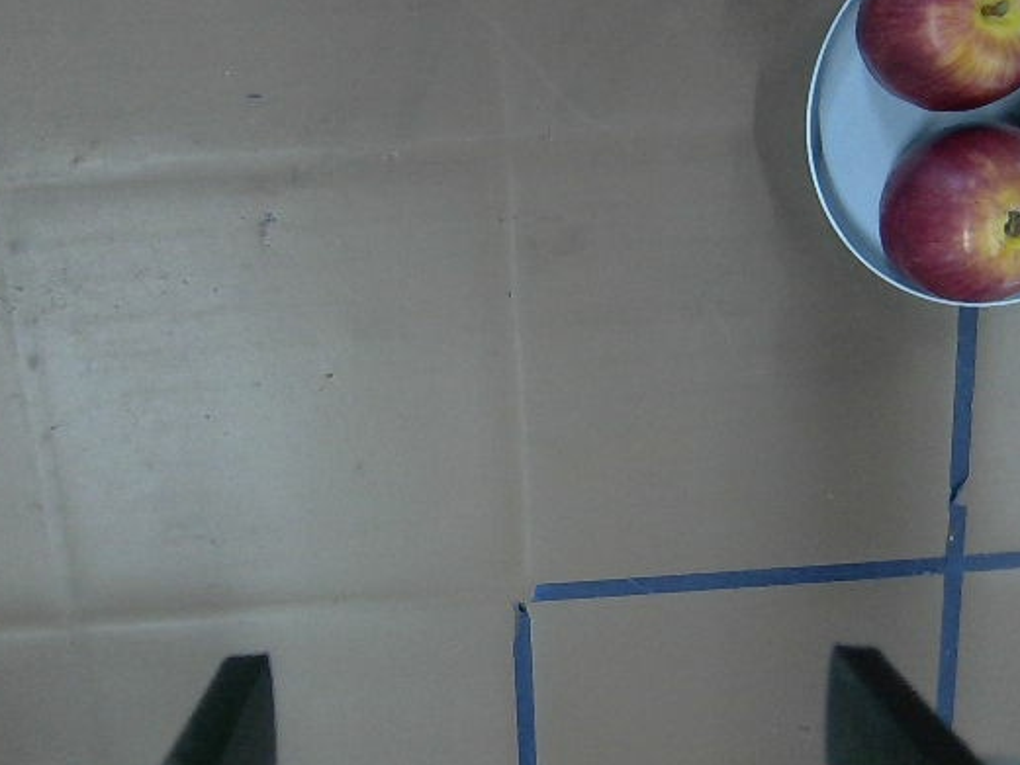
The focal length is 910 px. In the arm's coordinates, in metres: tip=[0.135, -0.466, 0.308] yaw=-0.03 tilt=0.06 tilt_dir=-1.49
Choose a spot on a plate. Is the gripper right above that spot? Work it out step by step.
Plate: at (858, 128)
Going straight down, the gripper lands at: (499, 369)
Offset right in the image ~ 0.176 m
Offset up in the image ~ 0.117 m
Image right, in the arm's axes = (cos(yaw), sin(yaw)) = (cos(-0.03), sin(-0.03)) = (1.000, -0.030)
Image up, in the arm's axes = (-sin(yaw), cos(yaw)) = (0.030, 1.000)
Move = offset right * image right + offset up * image up = 0.176 * (1.000, -0.030) + 0.117 * (0.030, 1.000) = (0.180, 0.112) m
Target = tip + move = (0.135, -0.466) + (0.180, 0.112) = (0.315, -0.354) m
Length of the move = sqrt(0.180**2 + 0.112**2) = 0.212 m
Lined up (within 0.02 m)? 0.212 >= 0.02, so no
